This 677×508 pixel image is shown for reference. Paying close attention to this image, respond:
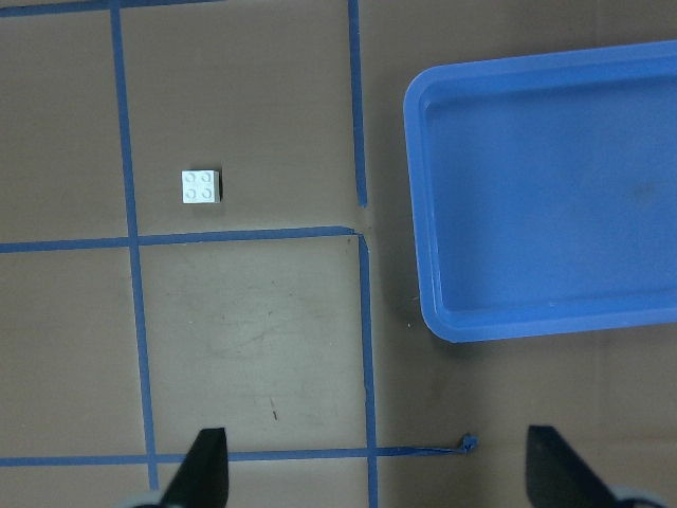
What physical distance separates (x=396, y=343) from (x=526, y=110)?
10.64 inches

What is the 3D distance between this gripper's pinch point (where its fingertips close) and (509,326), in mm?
356

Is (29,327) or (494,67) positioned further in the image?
(29,327)

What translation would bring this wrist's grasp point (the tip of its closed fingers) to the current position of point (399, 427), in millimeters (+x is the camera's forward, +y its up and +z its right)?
(364, -125, 50)

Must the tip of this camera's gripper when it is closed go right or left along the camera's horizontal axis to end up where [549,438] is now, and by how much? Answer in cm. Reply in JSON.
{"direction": "right", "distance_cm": 4.5}

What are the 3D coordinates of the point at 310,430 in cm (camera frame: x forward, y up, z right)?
(52.8, -18.7, -3.3)

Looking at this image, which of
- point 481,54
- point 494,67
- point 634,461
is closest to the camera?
point 494,67

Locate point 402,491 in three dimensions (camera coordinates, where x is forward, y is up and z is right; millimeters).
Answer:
(531, -255, 66)

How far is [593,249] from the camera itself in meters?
0.499

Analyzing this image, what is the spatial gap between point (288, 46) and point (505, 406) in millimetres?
435

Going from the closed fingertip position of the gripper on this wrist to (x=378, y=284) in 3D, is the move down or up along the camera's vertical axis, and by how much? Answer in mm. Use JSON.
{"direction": "up", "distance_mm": 28}

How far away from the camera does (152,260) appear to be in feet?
1.697

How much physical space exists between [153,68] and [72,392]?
14.01 inches

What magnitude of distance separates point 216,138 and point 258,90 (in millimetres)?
65

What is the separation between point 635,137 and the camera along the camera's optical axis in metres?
0.488

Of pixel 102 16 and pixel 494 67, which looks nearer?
pixel 494 67

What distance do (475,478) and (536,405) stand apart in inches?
4.05

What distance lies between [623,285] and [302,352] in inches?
13.35

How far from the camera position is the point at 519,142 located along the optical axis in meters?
0.492

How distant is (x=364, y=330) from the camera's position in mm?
516

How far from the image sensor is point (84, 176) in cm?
51.2

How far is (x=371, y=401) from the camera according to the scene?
0.523 m

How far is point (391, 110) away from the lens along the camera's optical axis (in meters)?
0.495

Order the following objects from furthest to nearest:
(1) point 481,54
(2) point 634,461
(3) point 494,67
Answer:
1. (2) point 634,461
2. (1) point 481,54
3. (3) point 494,67

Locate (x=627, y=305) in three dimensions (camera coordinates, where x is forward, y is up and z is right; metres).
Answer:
(0.490, -0.049, 0.286)

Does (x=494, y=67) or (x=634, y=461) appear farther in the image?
(x=634, y=461)

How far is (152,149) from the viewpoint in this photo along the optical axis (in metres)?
0.507
